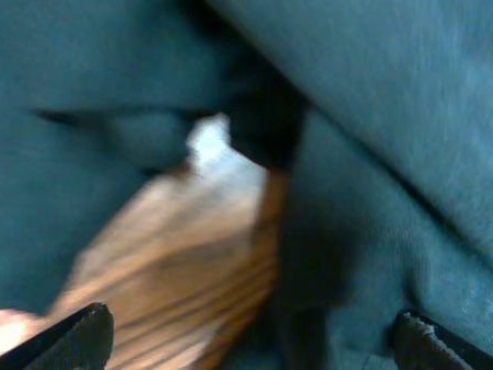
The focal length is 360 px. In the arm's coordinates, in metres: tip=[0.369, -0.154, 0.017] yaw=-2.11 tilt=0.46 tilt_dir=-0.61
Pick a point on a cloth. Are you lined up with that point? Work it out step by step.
Cloth: pixel (438, 94)
Going straight down, the gripper lands at: (251, 300)
Offset right in the image ≈ 0.047 m
Offset up in the image ≈ 0.060 m
Image right, in the arm's axes = (cos(yaw), sin(yaw)) = (cos(-2.11), sin(-2.11)) = (-0.513, -0.858)
Image up, in the arm's axes = (-sin(yaw), cos(yaw)) = (0.858, -0.513)
Move = offset right * image right + offset up * image up = 0.047 * (-0.513, -0.858) + 0.060 * (0.858, -0.513) = (0.027, -0.071) m
Target = tip + move = (0.369, -0.154) + (0.027, -0.071) = (0.396, -0.225) m
Length of the move = sqrt(0.027^2 + (-0.071)^2) = 0.076 m
Lined up (within 0.02 m)? 0.076 >= 0.02, so no
